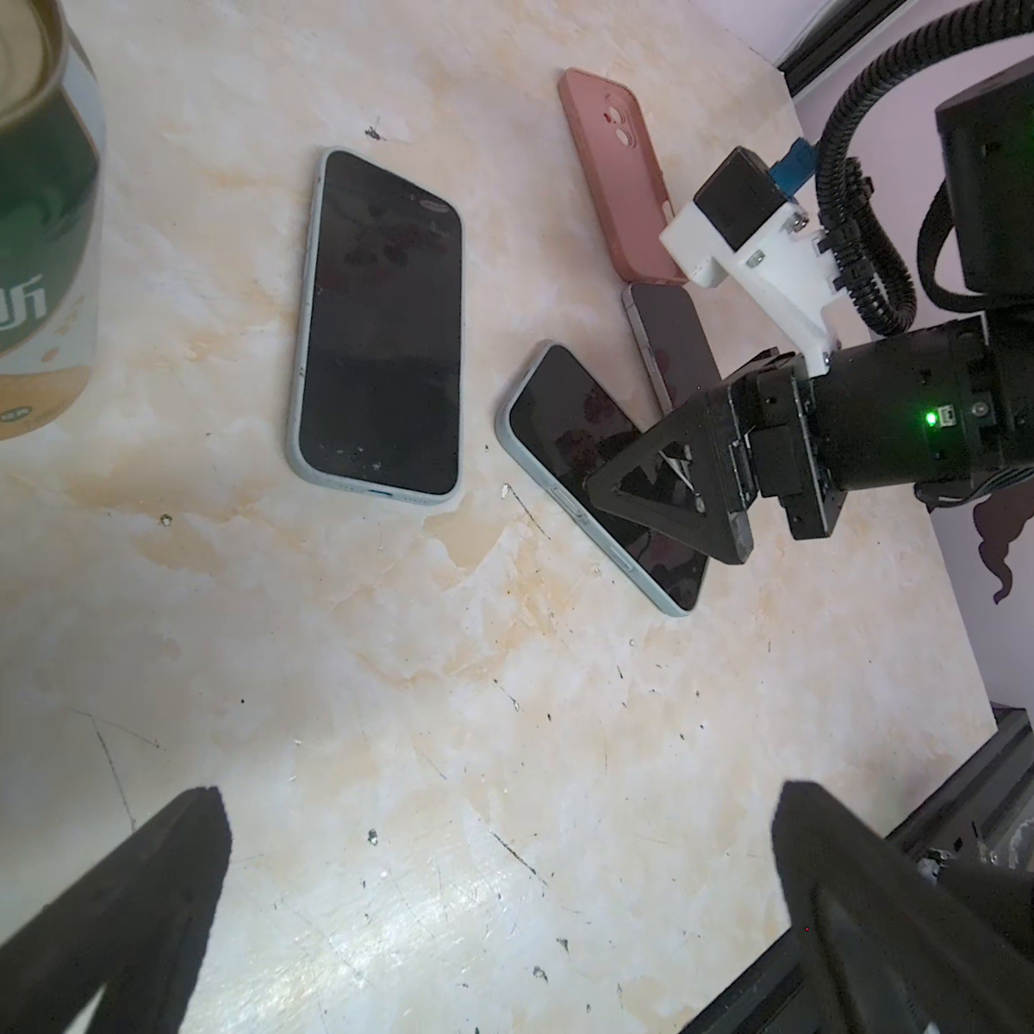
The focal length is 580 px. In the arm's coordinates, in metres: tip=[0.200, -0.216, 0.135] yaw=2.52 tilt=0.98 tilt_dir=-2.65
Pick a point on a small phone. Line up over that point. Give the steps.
Small phone: at (380, 320)
Spot straight below the gripper: (279, 783)
Offset right in the image: about 0.017 m
Offset up in the image: about 0.170 m
Image right, in the arm's axes = (cos(yaw), sin(yaw)) = (cos(2.52), sin(2.52)) = (-0.813, 0.582)
Image up, in the arm's axes = (-sin(yaw), cos(yaw)) = (-0.582, -0.813)
Move = offset right * image right + offset up * image up = 0.017 * (-0.813, 0.582) + 0.170 * (-0.582, -0.813) = (-0.113, -0.128) m
New position = tip + move = (0.200, -0.216) + (-0.113, -0.128) = (0.087, -0.344) m
Distance to move = sqrt((-0.113)^2 + (-0.128)^2) = 0.171 m
Lined up before moving (within 0.02 m)? 0.171 >= 0.02, so no
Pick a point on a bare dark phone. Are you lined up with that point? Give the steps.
Bare dark phone: at (662, 310)
Spot straight below the gripper: (279, 783)
Offset right in the image: about 0.214 m
Offset up in the image: about 0.259 m
Image right, in the arm's axes = (cos(yaw), sin(yaw)) = (cos(2.52), sin(2.52)) = (-0.813, 0.582)
Image up, in the arm's axes = (-sin(yaw), cos(yaw)) = (-0.582, -0.813)
Move = offset right * image right + offset up * image up = 0.214 * (-0.813, 0.582) + 0.259 * (-0.582, -0.813) = (-0.325, -0.086) m
New position = tip + move = (0.200, -0.216) + (-0.325, -0.086) = (-0.125, -0.302) m
Distance to move = sqrt((-0.325)^2 + (-0.086)^2) = 0.336 m
Lined up (within 0.02 m)? 0.336 >= 0.02, so no
